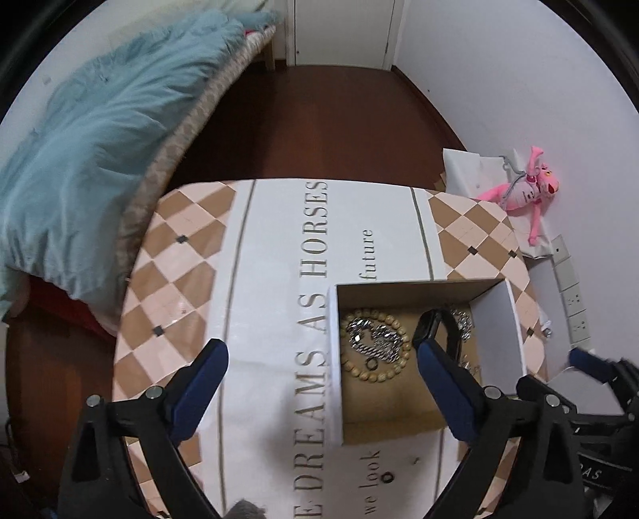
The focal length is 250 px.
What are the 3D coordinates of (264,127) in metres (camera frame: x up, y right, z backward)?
(0.740, -0.287, -1.090)

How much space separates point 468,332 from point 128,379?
15.65 inches

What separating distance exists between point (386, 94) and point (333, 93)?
394 mm

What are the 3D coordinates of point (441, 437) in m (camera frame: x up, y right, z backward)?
(-0.175, 0.127, -0.191)

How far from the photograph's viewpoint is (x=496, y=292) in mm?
204

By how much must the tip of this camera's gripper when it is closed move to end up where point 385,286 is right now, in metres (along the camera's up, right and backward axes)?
(0.023, 0.052, -0.062)

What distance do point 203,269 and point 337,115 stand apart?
4.164 ft

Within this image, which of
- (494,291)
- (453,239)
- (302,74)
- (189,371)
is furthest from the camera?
(302,74)

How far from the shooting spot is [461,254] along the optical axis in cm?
28.5

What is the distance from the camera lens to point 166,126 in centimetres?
34.8

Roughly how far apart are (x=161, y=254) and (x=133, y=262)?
123mm

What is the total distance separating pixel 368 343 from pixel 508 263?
9.77 inches

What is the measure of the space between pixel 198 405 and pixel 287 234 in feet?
0.756

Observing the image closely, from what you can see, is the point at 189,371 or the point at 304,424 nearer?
the point at 189,371

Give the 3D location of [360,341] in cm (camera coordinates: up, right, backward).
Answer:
(-6.9, 3.9, -23.3)

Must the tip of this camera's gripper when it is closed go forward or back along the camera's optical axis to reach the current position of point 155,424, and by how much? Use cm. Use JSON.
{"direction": "back", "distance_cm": 8.0}

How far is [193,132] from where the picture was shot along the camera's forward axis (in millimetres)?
457

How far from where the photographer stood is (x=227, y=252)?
0.895 feet

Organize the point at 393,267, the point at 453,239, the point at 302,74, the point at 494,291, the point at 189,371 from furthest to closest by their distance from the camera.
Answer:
the point at 302,74
the point at 453,239
the point at 393,267
the point at 494,291
the point at 189,371

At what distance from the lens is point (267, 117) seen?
114.2 centimetres

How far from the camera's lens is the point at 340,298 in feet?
0.688

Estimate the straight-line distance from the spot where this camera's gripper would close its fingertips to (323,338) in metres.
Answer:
0.111

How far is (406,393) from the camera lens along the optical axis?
0.212 m

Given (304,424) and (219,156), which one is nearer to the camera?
(304,424)

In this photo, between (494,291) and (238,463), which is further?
(494,291)

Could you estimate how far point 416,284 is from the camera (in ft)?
0.631

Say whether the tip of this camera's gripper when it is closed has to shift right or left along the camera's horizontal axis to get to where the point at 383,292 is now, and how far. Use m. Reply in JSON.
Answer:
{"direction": "right", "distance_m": 0.055}
